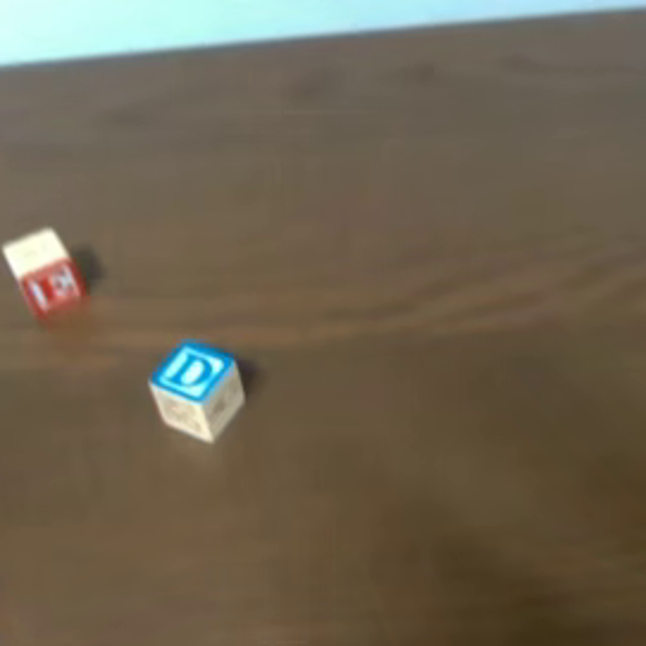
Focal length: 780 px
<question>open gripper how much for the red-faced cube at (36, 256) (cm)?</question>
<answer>Side to side, the width of the red-faced cube at (36, 256) is about 3.0 cm.</answer>
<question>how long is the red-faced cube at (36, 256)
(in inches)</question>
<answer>Based on the photo, the length of the red-faced cube at (36, 256) is estimated at 1.7 in.</answer>
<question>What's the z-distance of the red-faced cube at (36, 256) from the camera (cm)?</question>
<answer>In this image, the depth of the red-faced cube at (36, 256) is roughly 41.5 cm.</answer>
